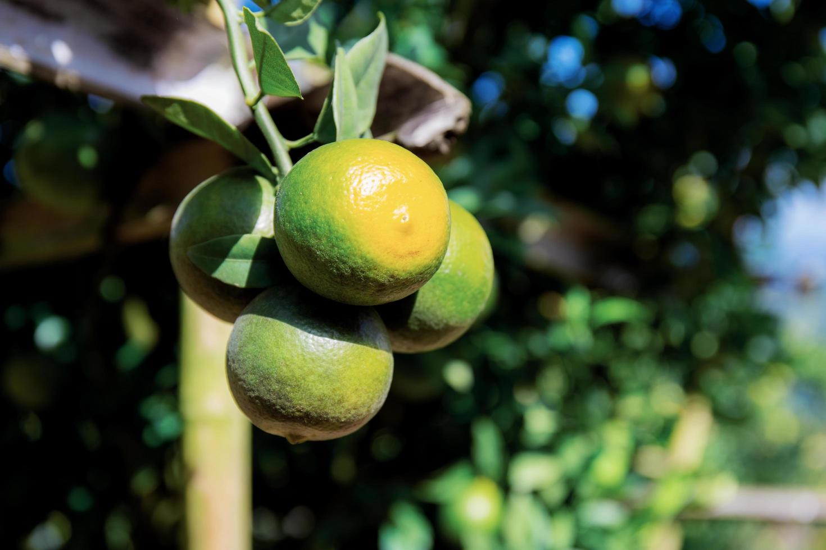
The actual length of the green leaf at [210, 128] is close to 55 millimetres.
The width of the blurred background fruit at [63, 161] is 60 millimetres.
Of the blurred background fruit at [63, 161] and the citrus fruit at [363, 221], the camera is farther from the blurred background fruit.
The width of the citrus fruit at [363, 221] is 56 millimetres.
